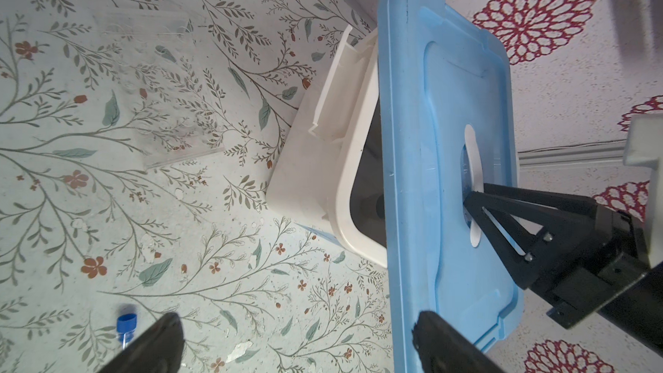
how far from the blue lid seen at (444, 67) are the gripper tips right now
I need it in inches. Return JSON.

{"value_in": 9.5}

